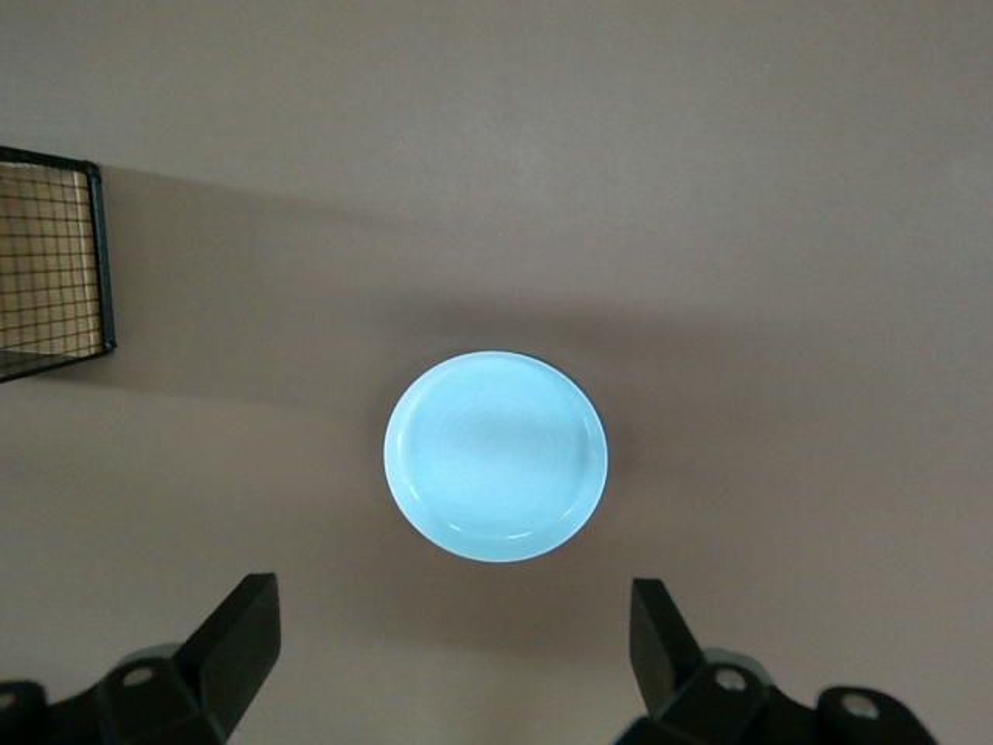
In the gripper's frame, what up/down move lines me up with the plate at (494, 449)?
Down by 44 millimetres.
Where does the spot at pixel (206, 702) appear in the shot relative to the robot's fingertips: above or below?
Below.
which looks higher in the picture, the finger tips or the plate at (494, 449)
The plate at (494, 449).
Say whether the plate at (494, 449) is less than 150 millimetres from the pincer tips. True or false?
False.
